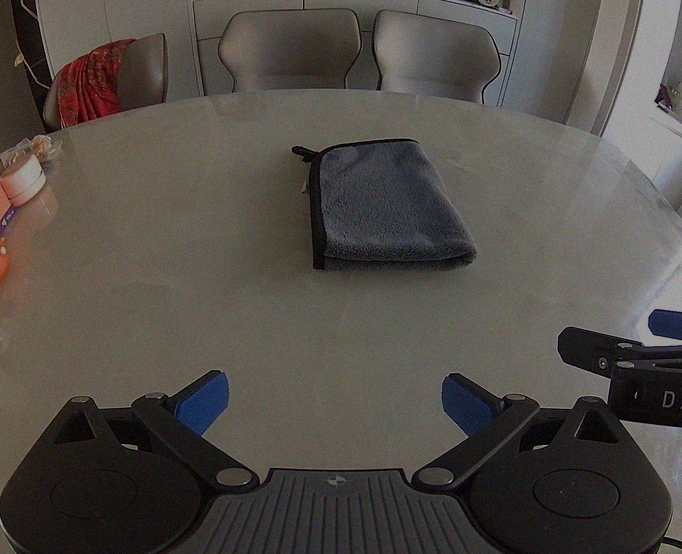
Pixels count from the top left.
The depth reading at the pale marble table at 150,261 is 28.5 cm.
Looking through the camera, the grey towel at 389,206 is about 31.6 cm away.
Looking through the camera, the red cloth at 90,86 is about 69.8 cm away.
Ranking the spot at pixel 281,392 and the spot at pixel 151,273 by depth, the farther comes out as the spot at pixel 151,273.
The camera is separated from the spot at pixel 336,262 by 28.1 cm.
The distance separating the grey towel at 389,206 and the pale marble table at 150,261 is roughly 22.9 cm.
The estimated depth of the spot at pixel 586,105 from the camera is 107.9 cm.
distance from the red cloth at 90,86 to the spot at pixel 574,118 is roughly 186.2 cm
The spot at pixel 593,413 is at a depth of 6.8 cm.
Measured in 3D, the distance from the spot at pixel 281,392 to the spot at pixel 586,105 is 163.7 cm.
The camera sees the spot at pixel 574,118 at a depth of 117.9 cm.
